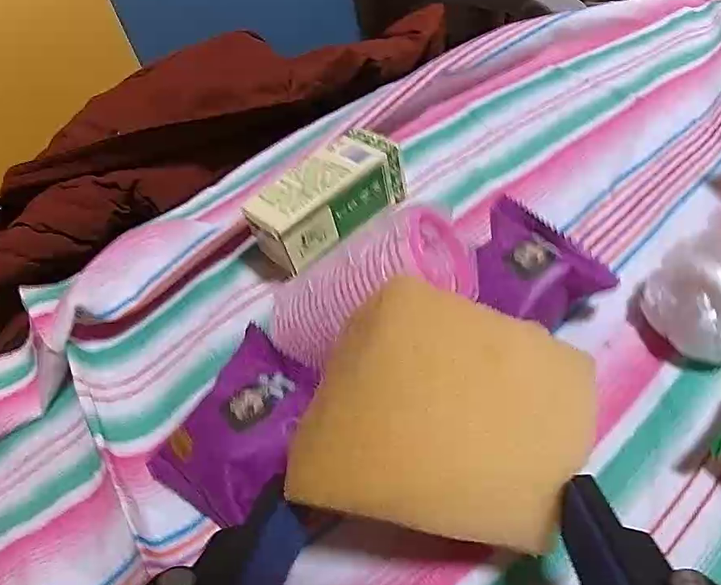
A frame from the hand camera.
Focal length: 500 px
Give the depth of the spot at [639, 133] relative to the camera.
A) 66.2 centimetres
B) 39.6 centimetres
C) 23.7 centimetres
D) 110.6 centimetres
C) 23.7 centimetres
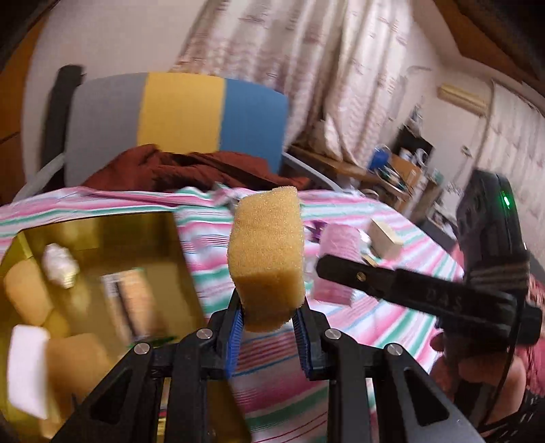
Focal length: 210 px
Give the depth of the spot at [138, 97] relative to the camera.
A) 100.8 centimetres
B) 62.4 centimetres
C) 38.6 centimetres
B) 62.4 centimetres
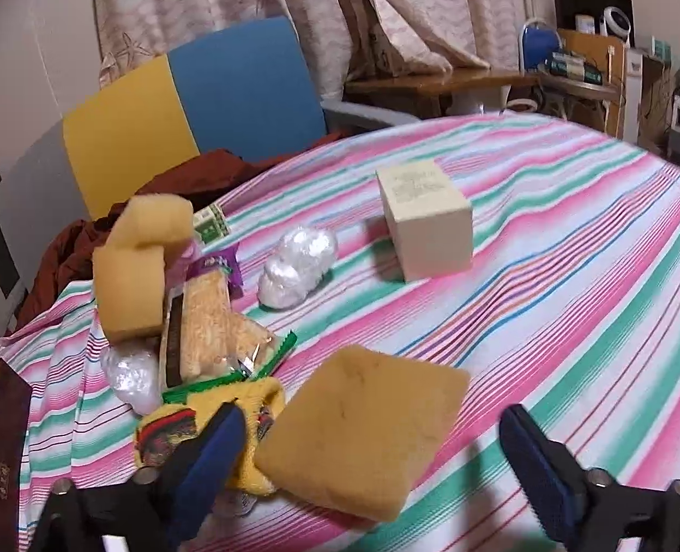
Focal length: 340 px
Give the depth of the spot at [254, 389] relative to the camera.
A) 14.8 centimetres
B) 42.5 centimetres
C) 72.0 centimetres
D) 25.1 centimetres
A) 14.8 centimetres
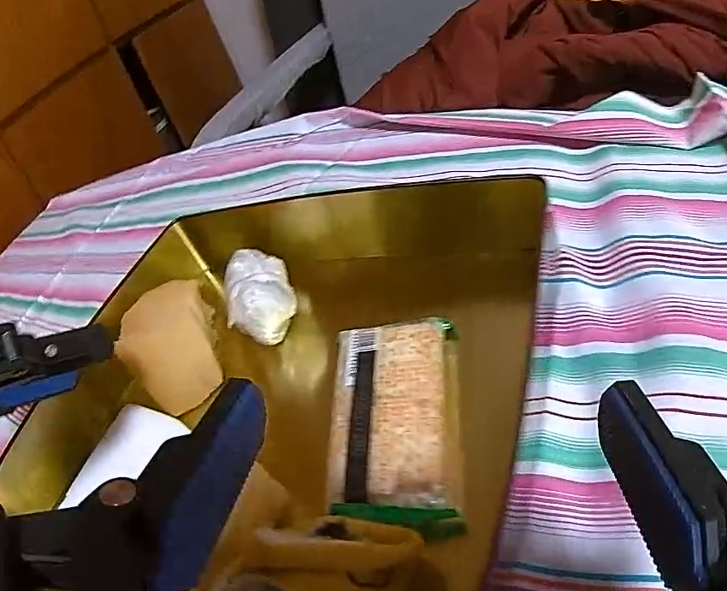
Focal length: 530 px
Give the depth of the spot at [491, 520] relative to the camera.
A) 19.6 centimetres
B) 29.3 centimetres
A) 19.6 centimetres
